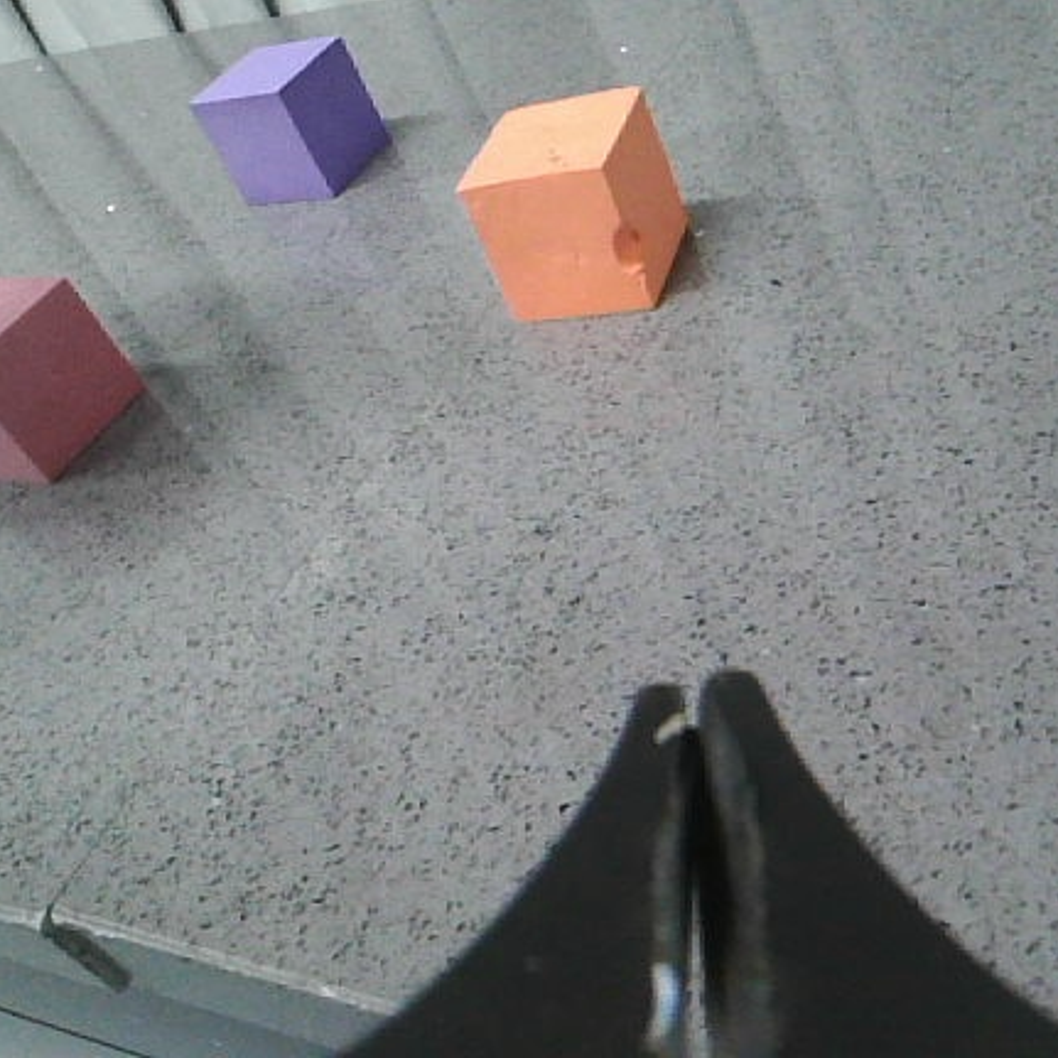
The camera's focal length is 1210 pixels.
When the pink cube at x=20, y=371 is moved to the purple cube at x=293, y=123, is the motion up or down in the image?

up

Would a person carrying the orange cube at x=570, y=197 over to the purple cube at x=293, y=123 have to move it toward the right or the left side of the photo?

left

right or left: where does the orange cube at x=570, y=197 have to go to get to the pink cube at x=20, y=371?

left

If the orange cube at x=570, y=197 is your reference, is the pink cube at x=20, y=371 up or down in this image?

down

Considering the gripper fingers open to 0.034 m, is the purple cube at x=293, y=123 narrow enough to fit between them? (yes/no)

no

